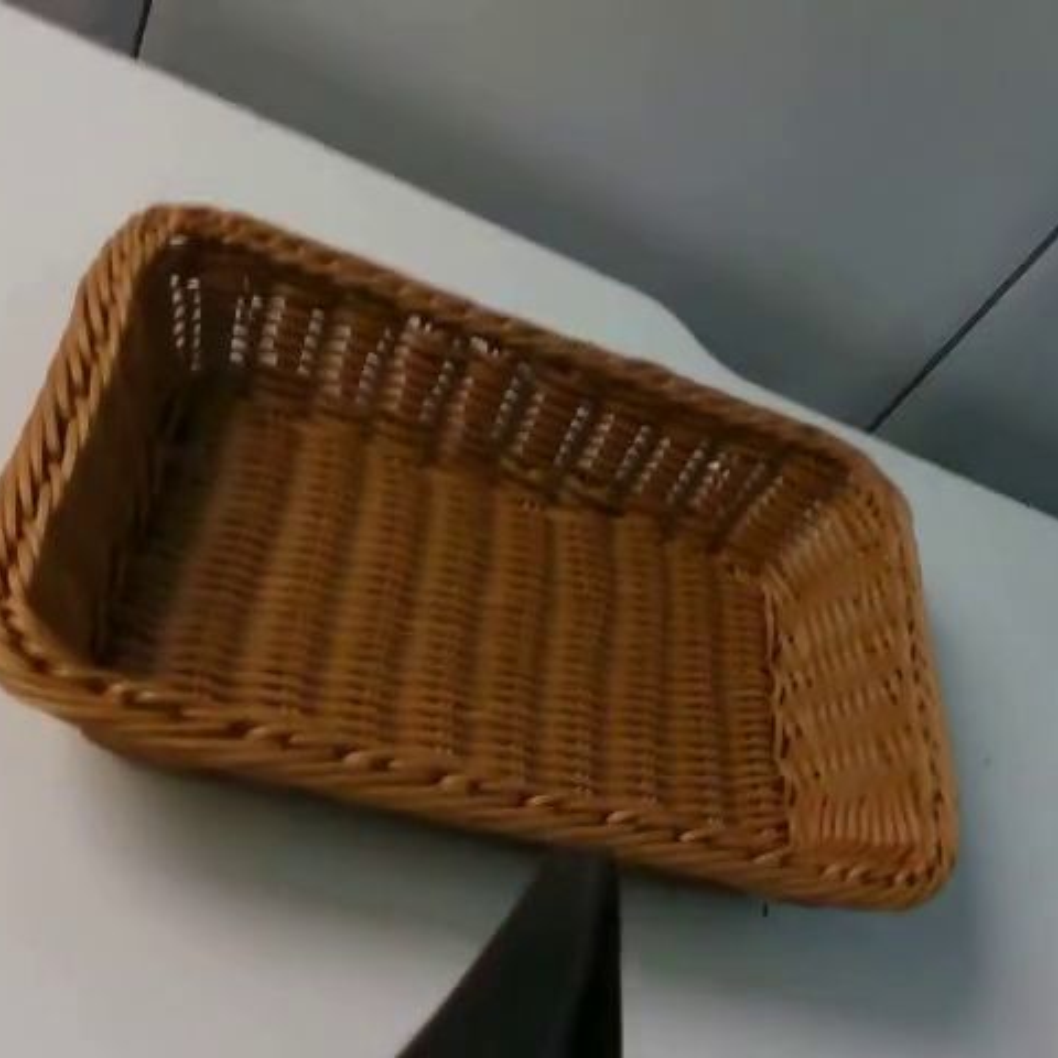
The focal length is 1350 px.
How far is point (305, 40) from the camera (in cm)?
61.7
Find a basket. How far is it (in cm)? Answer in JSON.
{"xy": [336, 530], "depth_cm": 47.4}
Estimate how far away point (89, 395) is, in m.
0.390
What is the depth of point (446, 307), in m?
0.485
